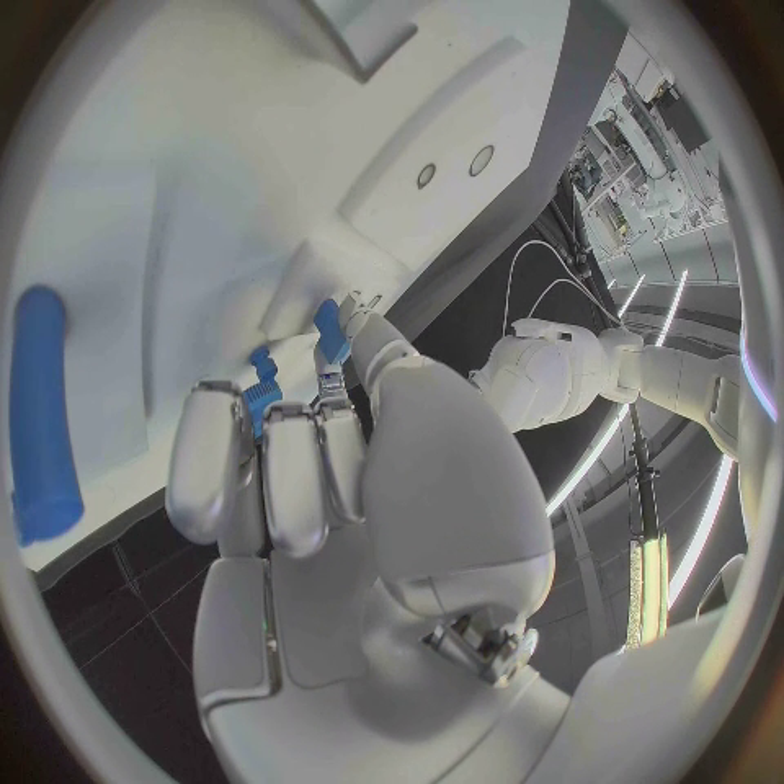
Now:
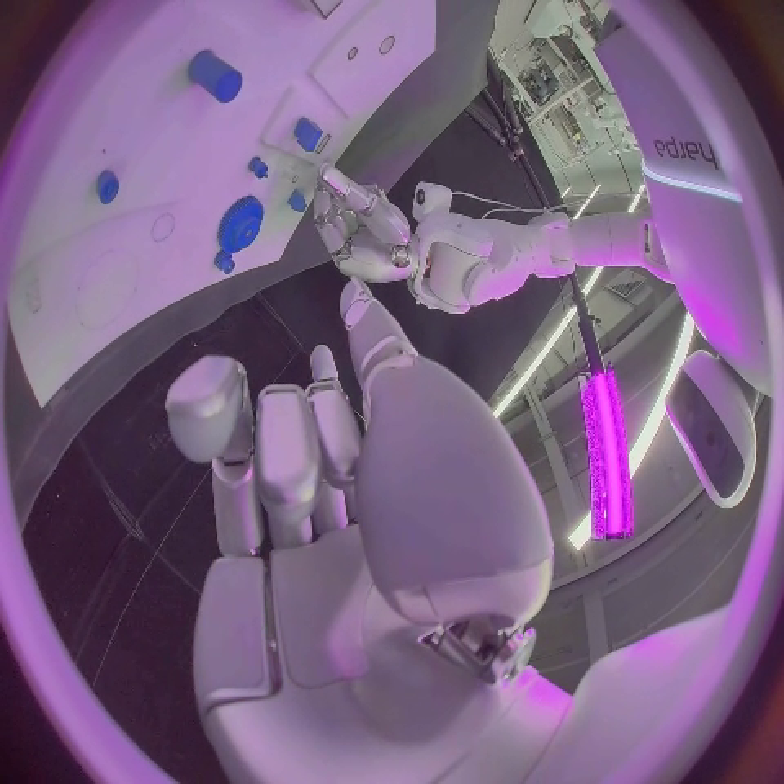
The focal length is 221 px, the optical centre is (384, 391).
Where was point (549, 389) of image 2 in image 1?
[589, 500]
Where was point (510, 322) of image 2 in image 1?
[558, 446]
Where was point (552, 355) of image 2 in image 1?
[597, 465]
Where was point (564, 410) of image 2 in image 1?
[604, 525]
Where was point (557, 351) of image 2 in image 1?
[602, 461]
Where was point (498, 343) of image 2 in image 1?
[544, 468]
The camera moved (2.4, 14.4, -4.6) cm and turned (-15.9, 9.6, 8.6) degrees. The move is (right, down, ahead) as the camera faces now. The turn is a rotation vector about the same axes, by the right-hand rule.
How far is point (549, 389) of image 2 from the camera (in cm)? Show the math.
In image 1: (589, 500)
Lens distortion: too large to triangulate
Estimated depth ≈ 257.0 cm
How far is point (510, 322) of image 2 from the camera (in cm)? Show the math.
In image 1: (558, 446)
Lens distortion: too large to triangulate
Estimated depth ≈ 115.1 cm
